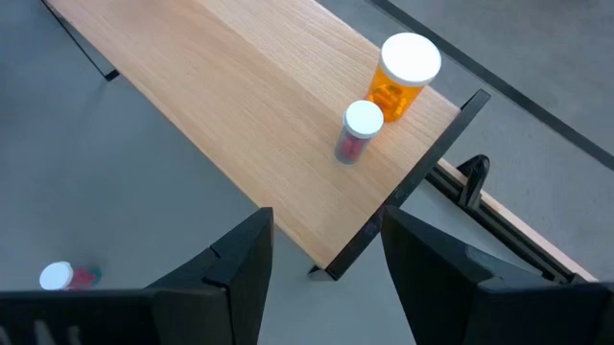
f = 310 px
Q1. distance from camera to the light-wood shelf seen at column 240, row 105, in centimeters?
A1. 27.9

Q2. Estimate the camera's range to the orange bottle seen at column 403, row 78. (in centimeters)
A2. 22.0

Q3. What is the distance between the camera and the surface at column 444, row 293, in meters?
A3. 0.070

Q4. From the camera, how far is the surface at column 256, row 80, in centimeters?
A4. 28.9

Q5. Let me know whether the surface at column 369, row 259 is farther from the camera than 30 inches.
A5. no

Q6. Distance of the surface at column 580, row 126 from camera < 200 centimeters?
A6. yes

